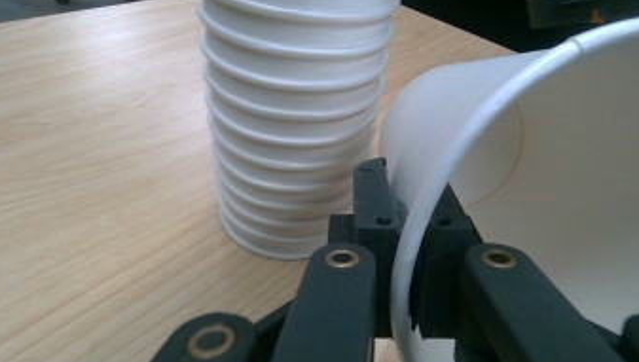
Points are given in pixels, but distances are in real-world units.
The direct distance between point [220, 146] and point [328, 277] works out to 154 mm.
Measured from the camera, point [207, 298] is 218 mm away.
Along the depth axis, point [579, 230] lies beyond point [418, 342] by 71 mm.
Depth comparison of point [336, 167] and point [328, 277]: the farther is point [336, 167].
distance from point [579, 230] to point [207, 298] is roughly 177 mm
